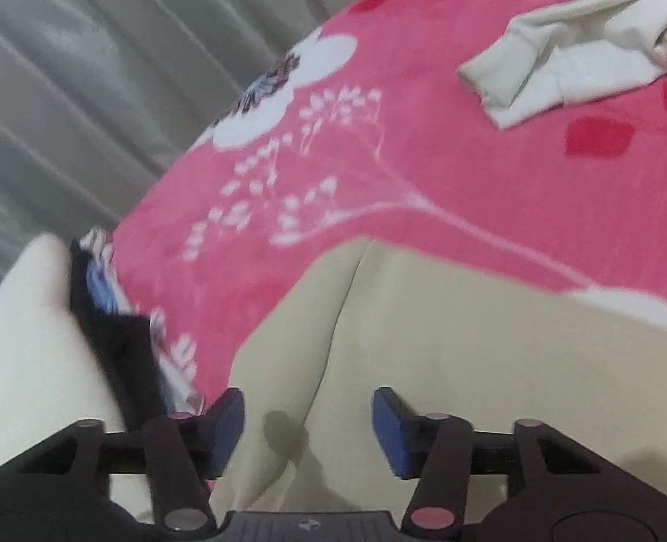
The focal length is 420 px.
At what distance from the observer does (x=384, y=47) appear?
37.4 centimetres

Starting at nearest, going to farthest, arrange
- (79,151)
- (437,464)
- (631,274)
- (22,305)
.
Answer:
(437,464) → (631,274) → (22,305) → (79,151)

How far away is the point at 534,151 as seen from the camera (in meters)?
0.234

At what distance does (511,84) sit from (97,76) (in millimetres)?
1093

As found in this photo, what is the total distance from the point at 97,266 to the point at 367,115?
27.7 centimetres

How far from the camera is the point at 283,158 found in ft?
1.123

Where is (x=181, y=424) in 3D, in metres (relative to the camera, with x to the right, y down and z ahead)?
(-0.035, 0.035, 0.088)

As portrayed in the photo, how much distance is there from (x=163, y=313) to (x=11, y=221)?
1084 mm

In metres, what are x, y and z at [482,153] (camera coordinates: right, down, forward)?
(0.096, -0.076, 0.252)

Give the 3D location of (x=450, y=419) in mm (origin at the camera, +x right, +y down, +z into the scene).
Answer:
(29, 35, 95)

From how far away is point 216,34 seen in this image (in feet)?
3.471

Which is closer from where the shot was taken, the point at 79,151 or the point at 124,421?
the point at 124,421

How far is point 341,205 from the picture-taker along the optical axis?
0.279 meters

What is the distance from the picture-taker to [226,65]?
1.134m

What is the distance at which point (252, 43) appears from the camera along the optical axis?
1.104 m

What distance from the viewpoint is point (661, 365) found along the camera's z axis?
0.132 m

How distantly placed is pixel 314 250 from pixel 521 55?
0.212 m

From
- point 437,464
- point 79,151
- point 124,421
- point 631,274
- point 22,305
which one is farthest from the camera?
point 79,151

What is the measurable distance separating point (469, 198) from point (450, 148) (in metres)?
0.048

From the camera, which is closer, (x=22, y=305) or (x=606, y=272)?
(x=606, y=272)

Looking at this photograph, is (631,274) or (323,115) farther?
(323,115)

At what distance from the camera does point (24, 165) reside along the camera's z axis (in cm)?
92.1

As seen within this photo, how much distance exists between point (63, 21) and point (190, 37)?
37.6 centimetres
